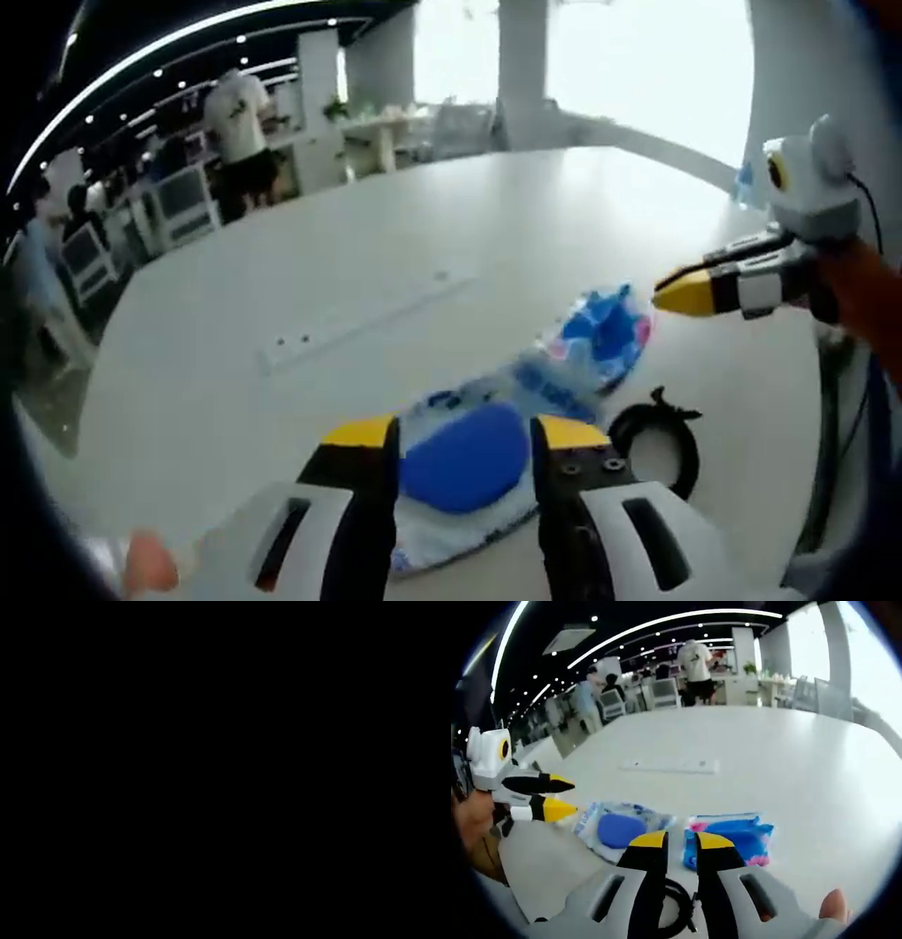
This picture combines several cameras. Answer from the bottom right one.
how far away is the point at x=639, y=829 from the camera in this shot
Use cm. Answer: 24.6 cm.
how far away is the point at x=754, y=746 from the camera in this shot
Use cm. Answer: 41.5 cm.
how far away is the point at x=735, y=761 from the camera in this shot
Use cm. Answer: 37.5 cm.
